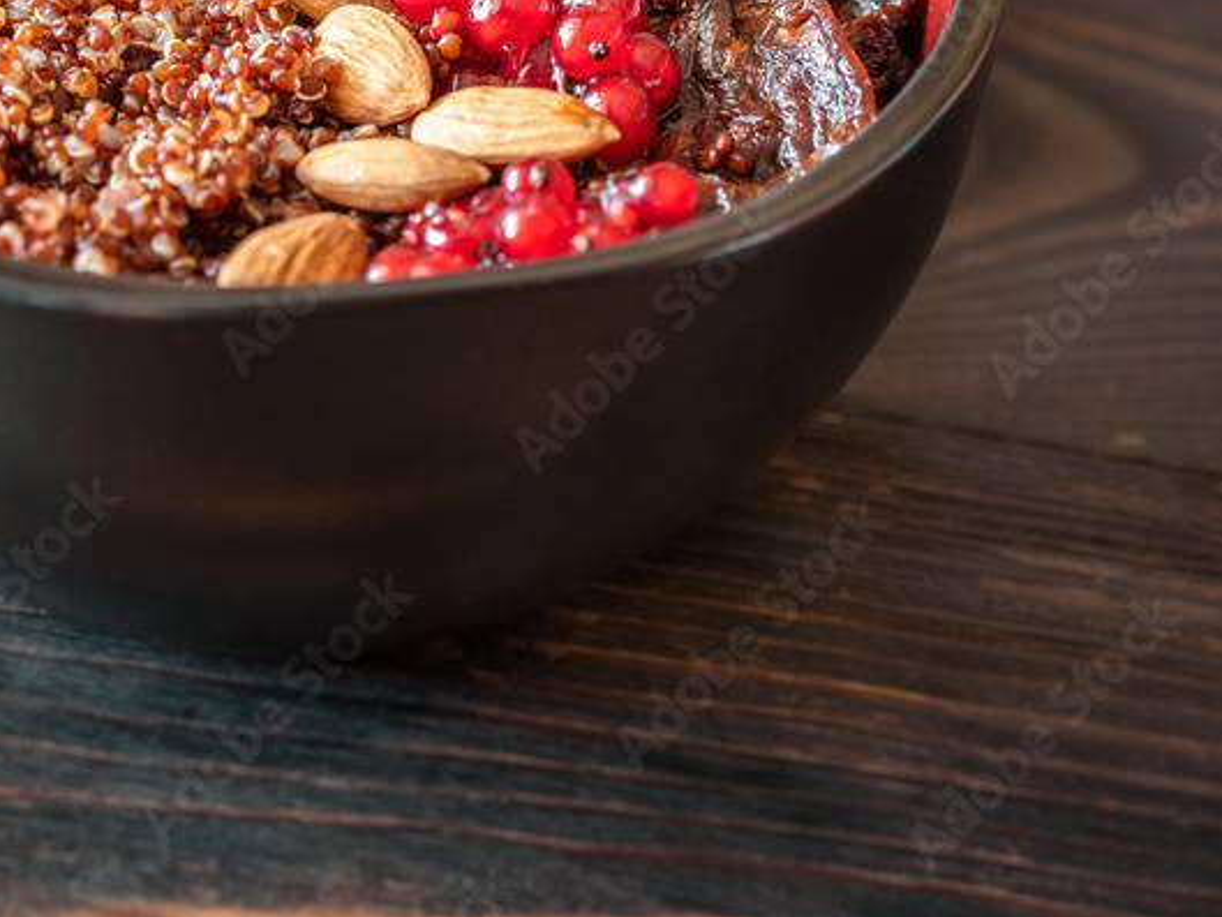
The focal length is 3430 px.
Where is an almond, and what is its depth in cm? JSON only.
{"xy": [513, 123], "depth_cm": 37.2}
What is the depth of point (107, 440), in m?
0.343
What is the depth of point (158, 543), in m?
0.353
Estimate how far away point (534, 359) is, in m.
0.340
